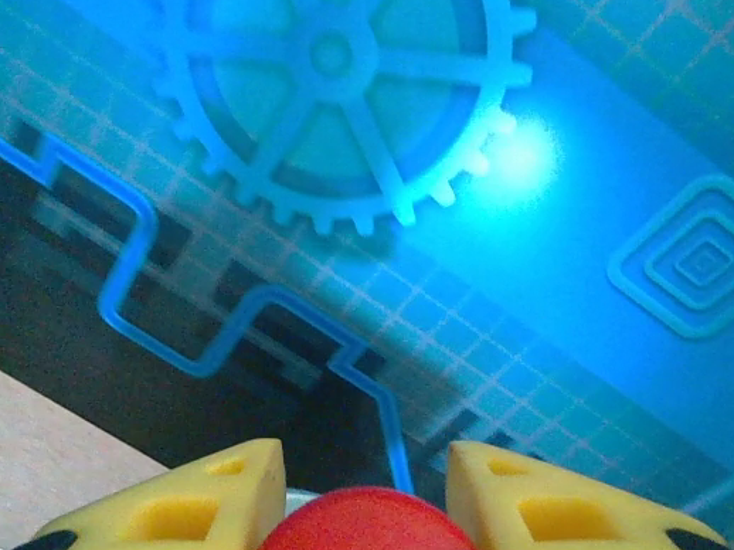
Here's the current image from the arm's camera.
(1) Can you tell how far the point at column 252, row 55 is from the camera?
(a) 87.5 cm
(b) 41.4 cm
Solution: b
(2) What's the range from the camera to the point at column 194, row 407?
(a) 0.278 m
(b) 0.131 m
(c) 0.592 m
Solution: c
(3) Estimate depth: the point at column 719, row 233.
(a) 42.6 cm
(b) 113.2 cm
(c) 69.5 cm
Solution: a
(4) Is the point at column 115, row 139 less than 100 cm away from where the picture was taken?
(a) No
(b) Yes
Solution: b
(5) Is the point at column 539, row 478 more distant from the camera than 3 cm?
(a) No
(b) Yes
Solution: b
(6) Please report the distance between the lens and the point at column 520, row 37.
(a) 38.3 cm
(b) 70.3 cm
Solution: a
